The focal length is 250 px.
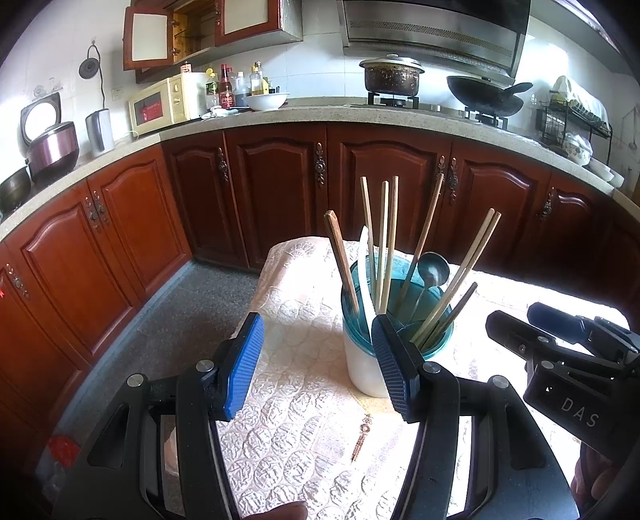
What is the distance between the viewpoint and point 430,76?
0.863m

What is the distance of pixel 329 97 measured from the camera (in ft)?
3.544

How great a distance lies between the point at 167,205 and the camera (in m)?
1.027

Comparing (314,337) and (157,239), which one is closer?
(314,337)

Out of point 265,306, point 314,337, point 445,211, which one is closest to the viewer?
point 314,337

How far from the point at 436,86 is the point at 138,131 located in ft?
5.504

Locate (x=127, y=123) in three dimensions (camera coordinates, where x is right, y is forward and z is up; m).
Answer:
(-1.182, 1.017, 0.864)

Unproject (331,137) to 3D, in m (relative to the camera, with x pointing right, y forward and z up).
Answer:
(0.048, 0.715, 0.395)

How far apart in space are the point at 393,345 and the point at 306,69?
55.44 inches

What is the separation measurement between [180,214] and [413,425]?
50.67 inches

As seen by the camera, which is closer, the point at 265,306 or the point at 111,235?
the point at 265,306

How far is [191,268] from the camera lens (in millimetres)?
1289

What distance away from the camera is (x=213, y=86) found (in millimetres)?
928

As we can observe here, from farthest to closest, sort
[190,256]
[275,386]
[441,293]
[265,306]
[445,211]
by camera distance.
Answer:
[190,256]
[445,211]
[265,306]
[275,386]
[441,293]

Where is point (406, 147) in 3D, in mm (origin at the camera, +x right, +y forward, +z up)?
(277, 664, 353)

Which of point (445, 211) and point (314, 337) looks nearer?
point (314, 337)

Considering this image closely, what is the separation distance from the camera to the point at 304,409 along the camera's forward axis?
0.255 m

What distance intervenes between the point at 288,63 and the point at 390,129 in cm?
86.0

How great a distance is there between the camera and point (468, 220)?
2.379 feet

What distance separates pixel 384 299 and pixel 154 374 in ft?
3.428

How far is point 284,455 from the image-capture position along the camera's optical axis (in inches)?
8.18

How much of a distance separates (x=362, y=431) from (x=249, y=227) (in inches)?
36.95

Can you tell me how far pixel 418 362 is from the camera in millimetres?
81
